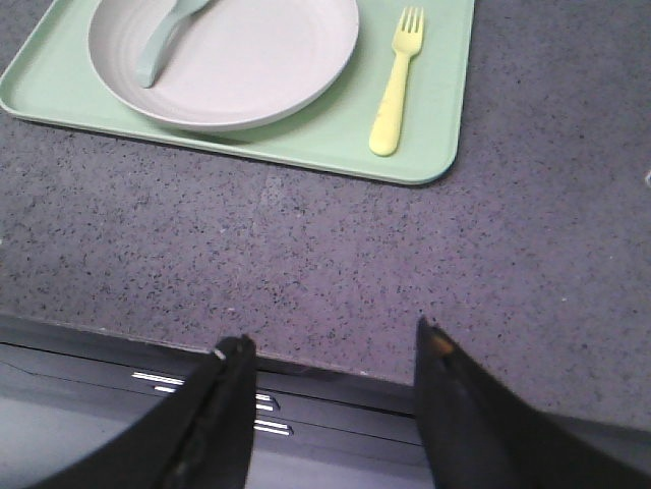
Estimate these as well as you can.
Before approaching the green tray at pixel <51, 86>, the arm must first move 0.233m to the left and 0.037m up.
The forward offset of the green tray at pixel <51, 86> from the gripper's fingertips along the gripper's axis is 0.341m.
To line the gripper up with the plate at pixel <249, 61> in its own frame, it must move 0.057m up.
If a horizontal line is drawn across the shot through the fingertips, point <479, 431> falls below it.
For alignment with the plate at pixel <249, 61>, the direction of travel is left.
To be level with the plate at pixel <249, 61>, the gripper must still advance 0.355m.
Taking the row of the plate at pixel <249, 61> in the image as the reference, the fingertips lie below it.
